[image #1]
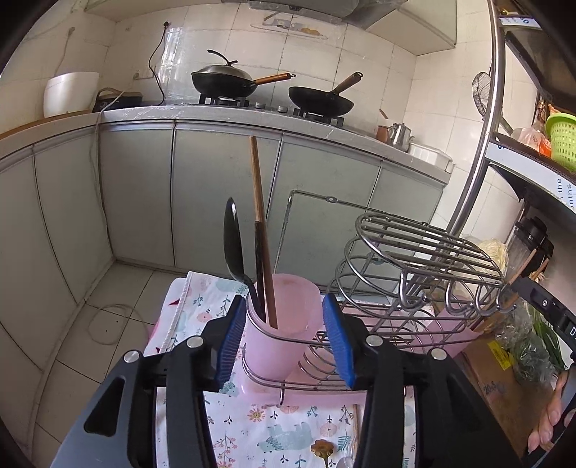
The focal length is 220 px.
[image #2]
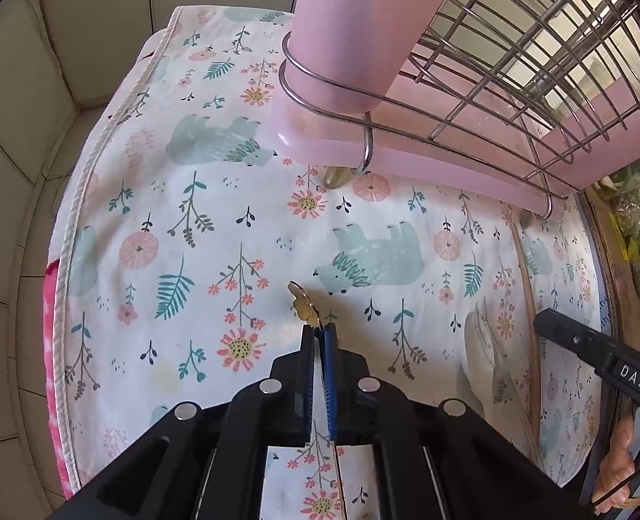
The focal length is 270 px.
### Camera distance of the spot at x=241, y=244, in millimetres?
133 mm

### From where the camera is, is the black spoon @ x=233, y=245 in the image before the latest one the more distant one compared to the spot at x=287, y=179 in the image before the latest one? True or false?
False

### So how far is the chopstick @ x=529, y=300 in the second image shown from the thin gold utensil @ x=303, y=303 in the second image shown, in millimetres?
184 mm

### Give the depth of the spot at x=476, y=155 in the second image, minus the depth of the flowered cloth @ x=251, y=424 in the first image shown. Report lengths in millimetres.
-48 mm

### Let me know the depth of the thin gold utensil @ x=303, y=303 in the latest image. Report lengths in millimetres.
132 mm

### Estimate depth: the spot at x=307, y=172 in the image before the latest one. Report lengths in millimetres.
776 mm

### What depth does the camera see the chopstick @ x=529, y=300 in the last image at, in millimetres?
173 mm

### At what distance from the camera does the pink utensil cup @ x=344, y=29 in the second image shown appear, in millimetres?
79 mm

